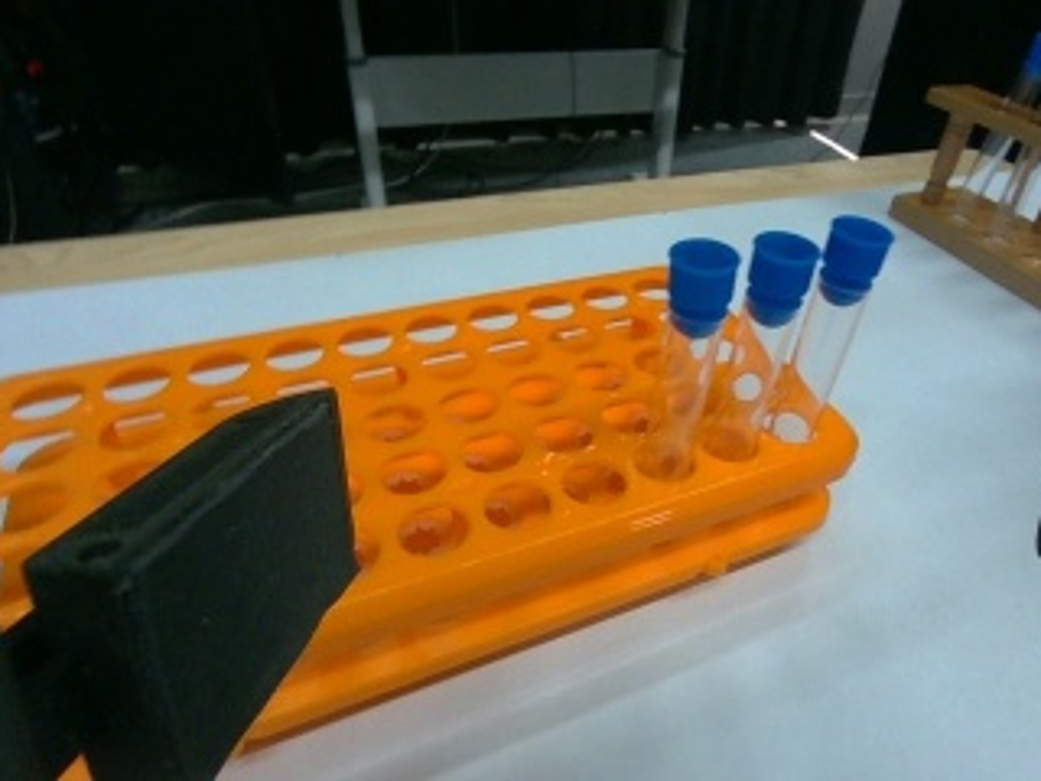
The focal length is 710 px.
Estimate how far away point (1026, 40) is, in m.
1.180
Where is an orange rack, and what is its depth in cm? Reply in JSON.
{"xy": [518, 538], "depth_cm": 17.7}
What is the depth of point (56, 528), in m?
0.168
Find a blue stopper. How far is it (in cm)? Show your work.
Location: (782, 252)
Opposite edges: (767, 326), (790, 235)
Span in the image = √((790 − 767)² + (326 − 235)²) = 94 px
Actual span ≈ 2.3 cm
Distance = focal length × actual span / span in the image = 710 × 2.3 / 94 = 17.4 cm
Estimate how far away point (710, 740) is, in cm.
19.0
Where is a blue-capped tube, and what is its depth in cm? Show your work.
Location: (701, 255)
Opposite edges: (660, 354), (714, 365)
Span in the image = √((714 − 660)² + (365 − 354)²) = 55 px
Actual span ≈ 1.4 cm
Distance = focal length × actual span / span in the image = 710 × 1.4 / 55 = 18.1 cm
